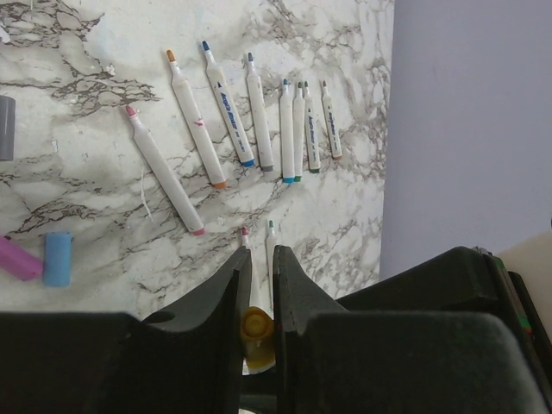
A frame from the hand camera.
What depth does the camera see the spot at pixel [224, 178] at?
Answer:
About 0.287 meters.
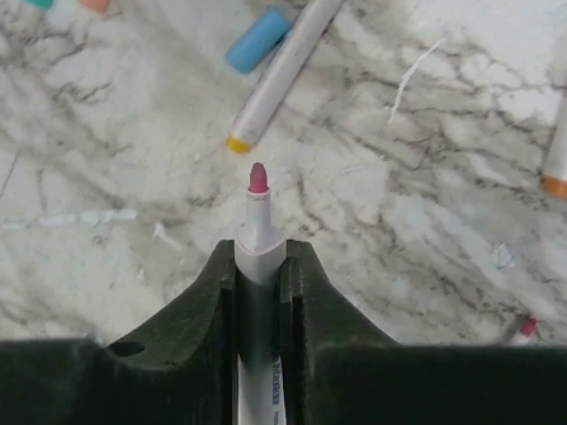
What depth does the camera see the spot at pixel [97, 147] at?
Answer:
About 0.255 meters.
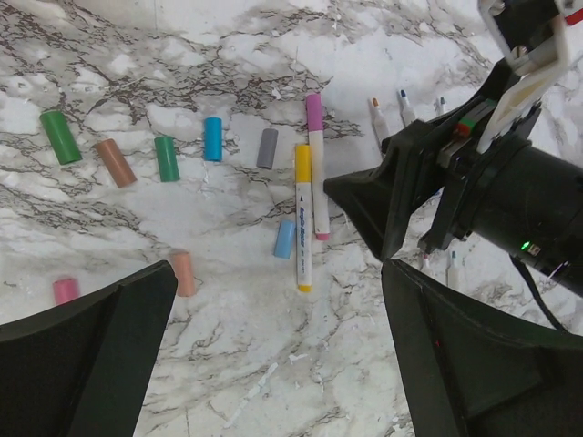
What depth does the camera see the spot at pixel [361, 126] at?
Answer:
About 0.328 meters.
